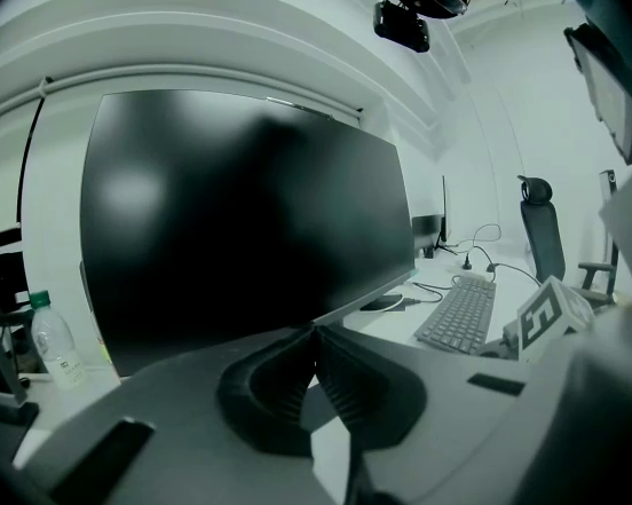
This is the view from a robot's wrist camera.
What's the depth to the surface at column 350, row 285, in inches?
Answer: 9.9
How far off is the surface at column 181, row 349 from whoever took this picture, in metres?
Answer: 0.127
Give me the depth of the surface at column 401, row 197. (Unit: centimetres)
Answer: 34.5
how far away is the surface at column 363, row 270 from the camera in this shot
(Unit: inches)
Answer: 10.6
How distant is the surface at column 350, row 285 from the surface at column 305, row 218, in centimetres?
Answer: 12.1
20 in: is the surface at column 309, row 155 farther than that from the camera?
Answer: no
